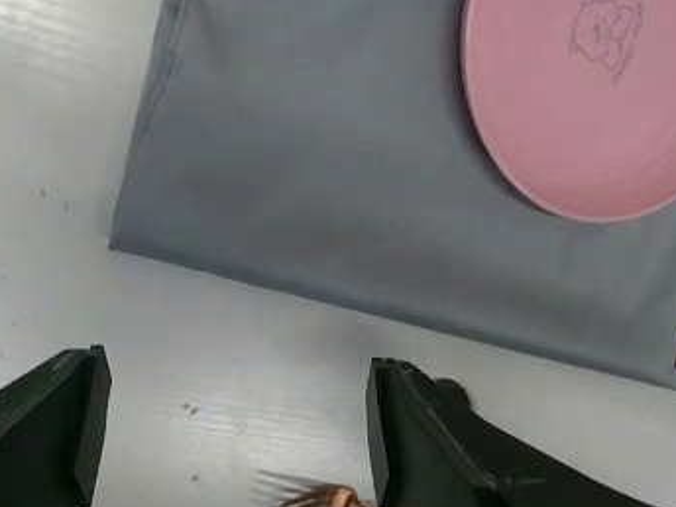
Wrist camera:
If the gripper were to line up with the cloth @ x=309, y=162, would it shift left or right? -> right
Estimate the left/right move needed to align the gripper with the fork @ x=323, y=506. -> right 3.9 cm
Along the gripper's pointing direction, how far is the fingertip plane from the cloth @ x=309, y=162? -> 20.5 cm
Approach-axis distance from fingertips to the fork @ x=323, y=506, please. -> 10.1 cm
